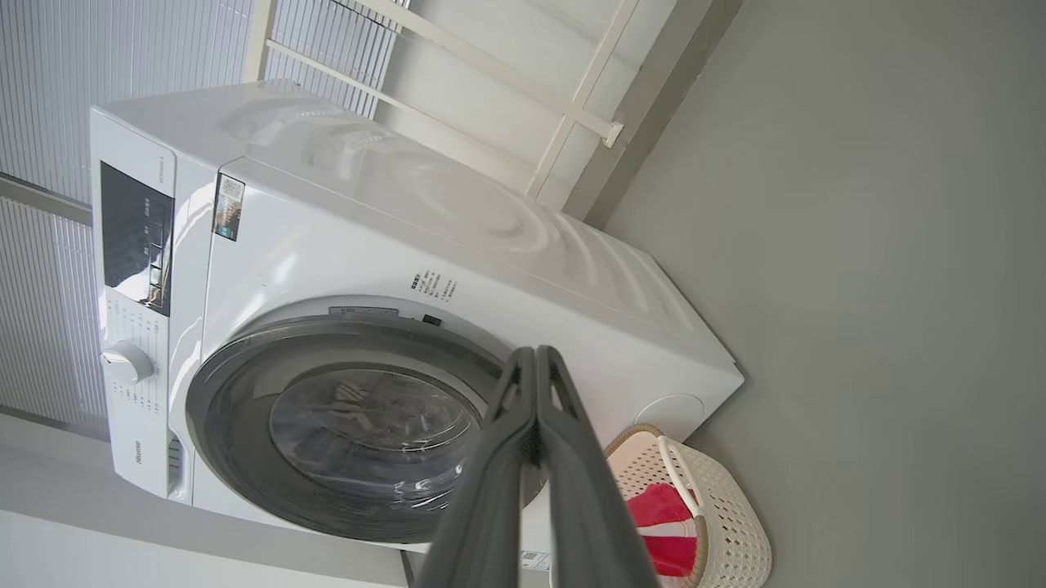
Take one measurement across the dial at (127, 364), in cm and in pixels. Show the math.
Real size ≈ 5.5 cm
Endpoints: (111, 344), (141, 380)
Size in pixels = √((141 − 111)² + (380 − 344)²) = 47 px
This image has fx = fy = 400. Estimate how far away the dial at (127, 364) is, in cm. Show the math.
Distance from the camera = focal length × real size ÷ size in pixels = 400 × 5.5 ÷ 47 = 46.8 cm
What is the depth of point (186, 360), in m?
0.496
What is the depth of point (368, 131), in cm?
70.1
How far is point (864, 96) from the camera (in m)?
0.580
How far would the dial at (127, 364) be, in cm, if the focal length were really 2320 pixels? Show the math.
Distance from the camera = focal length × real size ÷ size in pixels = 2320 × 5.5 ÷ 47 = 271.5 cm
